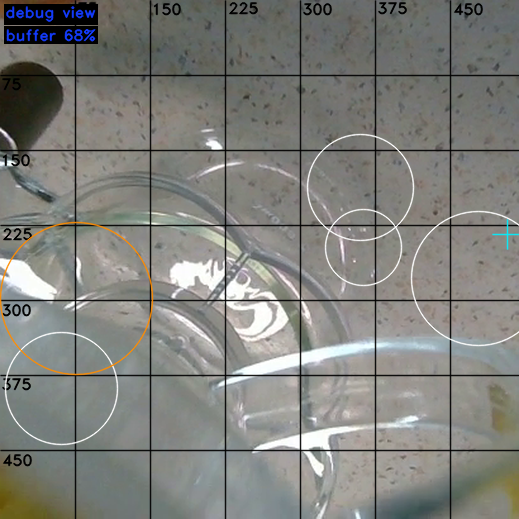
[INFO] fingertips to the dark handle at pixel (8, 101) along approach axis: 7.5 centimeters
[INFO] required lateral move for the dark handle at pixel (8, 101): Left
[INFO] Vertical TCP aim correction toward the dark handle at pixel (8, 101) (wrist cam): Up
